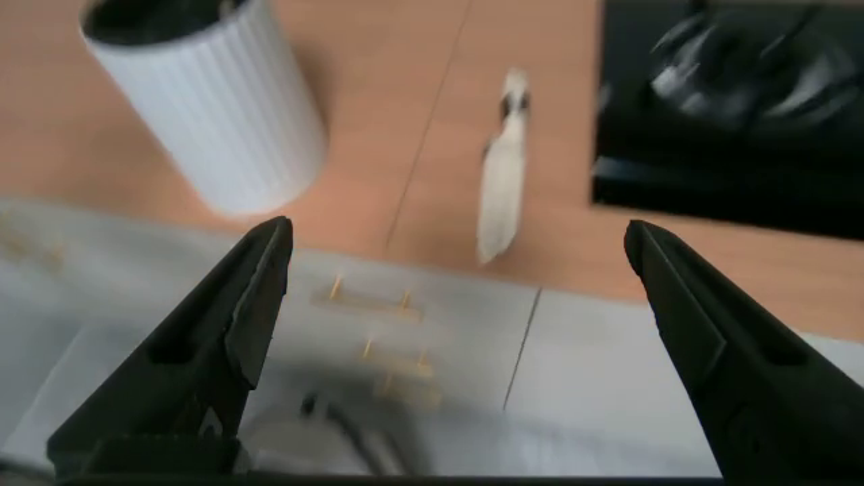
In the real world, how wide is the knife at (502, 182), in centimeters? 4.2
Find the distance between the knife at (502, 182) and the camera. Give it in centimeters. 43.2
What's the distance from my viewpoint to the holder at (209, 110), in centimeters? 34.8
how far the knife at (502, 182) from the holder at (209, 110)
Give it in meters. 0.263
